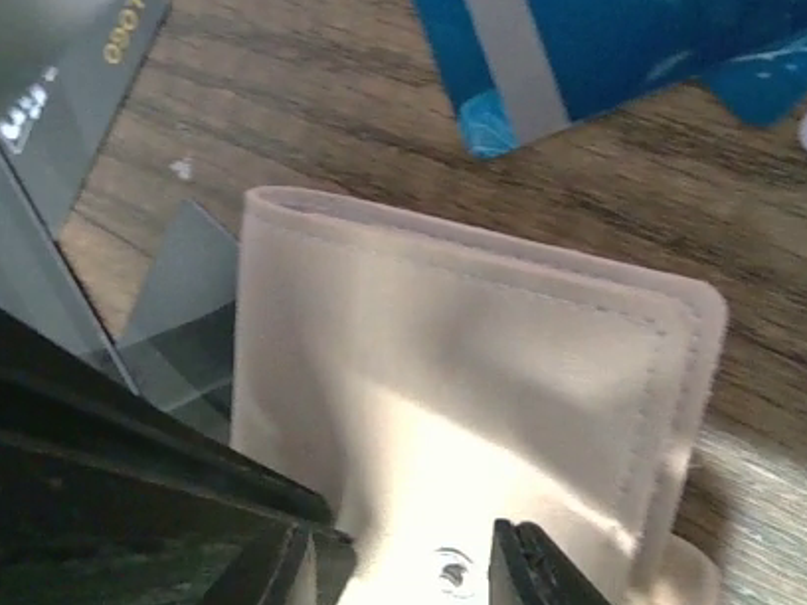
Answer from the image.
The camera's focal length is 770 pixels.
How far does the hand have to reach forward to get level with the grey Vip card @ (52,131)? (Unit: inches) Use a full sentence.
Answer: The remaining forward travel before the fingers are even with the grey Vip card @ (52,131) is 3.8 inches.
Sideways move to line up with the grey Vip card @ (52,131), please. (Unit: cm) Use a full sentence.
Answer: The side offset from the fingertips to the grey Vip card @ (52,131) works out to 7.8 centimetres left.
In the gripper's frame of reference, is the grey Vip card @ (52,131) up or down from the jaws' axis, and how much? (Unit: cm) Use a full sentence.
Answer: The up/down offset of the grey Vip card @ (52,131) from the tool axis, in the end effector's frame, is 3.1 centimetres up.
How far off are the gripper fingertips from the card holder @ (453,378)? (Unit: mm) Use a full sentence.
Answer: The gap between the jaw tips and the card holder @ (453,378) is about 29 millimetres.
